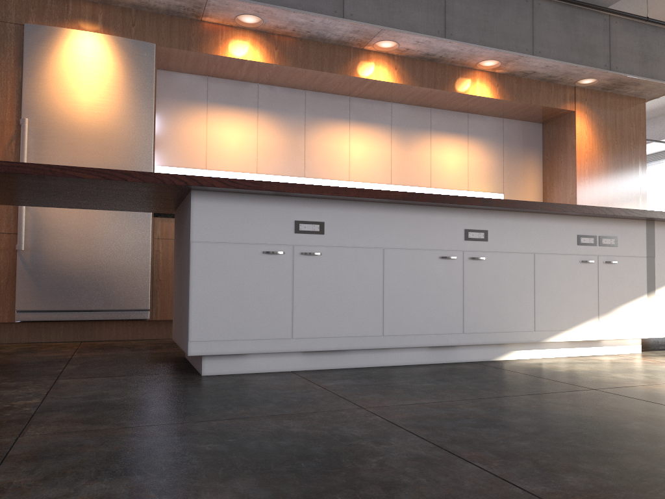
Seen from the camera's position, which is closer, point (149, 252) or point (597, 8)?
point (149, 252)

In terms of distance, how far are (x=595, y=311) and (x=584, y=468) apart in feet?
8.31

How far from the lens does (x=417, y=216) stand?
3.27 m

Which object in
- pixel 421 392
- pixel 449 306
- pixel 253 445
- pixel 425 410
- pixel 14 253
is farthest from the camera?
pixel 14 253

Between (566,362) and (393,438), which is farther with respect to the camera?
(566,362)

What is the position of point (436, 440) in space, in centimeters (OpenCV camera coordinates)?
(23, 52, 167)

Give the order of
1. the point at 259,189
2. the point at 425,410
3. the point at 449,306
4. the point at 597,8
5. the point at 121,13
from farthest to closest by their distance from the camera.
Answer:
1. the point at 597,8
2. the point at 121,13
3. the point at 449,306
4. the point at 259,189
5. the point at 425,410

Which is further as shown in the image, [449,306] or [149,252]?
[149,252]

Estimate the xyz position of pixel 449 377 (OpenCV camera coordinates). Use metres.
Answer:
(0.46, 0.57, 2.85)

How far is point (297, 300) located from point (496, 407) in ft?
4.03

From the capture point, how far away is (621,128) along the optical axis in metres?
6.73

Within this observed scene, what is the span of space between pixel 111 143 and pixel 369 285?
2692 mm

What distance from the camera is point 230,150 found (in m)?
5.54

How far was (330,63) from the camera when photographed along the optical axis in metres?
5.38

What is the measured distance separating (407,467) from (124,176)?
6.13 feet

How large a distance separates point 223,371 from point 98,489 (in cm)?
163

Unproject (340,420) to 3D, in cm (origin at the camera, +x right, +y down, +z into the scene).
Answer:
(-5, 53, 192)

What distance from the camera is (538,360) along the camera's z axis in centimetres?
353

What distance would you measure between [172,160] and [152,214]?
0.81m

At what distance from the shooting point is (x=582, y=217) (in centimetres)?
373

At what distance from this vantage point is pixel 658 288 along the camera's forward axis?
3969 millimetres

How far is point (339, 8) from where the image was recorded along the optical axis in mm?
4894

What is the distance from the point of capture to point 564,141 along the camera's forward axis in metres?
6.64
